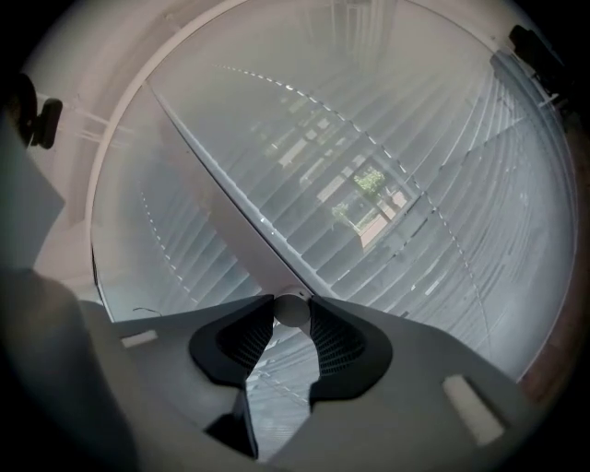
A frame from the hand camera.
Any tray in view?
no
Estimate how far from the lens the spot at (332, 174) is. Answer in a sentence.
The camera is 0.110 m from the spot at (332, 174).
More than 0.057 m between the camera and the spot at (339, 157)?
yes
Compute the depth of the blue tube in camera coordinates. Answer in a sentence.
The camera can't see the blue tube from here.
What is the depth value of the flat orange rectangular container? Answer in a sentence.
I'd need a view that shows the flat orange rectangular container, and this one doesn't.
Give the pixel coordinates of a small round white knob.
(292, 310)
